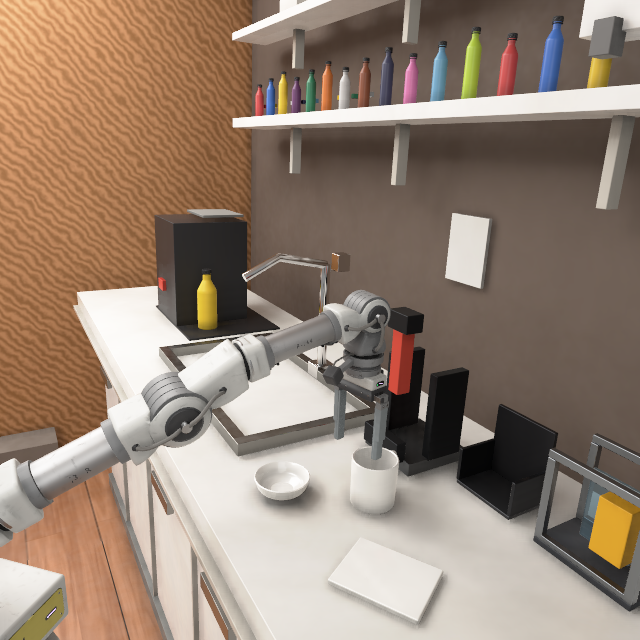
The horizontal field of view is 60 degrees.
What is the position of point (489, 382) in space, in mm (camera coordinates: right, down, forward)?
(498, 184, 1615)

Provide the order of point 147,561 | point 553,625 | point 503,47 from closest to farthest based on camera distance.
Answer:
point 553,625, point 503,47, point 147,561

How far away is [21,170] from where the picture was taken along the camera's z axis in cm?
241.7

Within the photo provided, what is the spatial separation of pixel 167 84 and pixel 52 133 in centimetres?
57.5

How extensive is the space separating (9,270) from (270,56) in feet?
5.130

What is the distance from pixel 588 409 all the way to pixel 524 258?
0.415m

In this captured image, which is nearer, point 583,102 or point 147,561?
point 583,102

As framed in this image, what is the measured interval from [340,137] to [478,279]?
0.910 m

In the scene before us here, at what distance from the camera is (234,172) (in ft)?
9.500

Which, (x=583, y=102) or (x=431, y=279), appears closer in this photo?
(x=583, y=102)

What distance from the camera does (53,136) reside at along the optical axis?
244.2 cm

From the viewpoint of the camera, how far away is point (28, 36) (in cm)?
229.9

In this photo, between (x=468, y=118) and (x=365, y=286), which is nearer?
(x=468, y=118)

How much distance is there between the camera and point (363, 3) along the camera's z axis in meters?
1.724

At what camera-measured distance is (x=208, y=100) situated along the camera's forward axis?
107.49 inches

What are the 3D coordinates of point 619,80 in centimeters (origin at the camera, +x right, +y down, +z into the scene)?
(64.8, -51.8, 118.9)

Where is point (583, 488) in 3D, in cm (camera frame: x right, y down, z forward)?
(48.4, 31.0, 100.9)

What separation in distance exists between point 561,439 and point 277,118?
59.24 inches

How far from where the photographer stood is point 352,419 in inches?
52.92

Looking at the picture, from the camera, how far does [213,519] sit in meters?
0.999

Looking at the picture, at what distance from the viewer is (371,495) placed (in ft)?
3.337

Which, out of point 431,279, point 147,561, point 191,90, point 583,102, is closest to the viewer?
point 583,102

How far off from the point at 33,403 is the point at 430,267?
208.1 centimetres
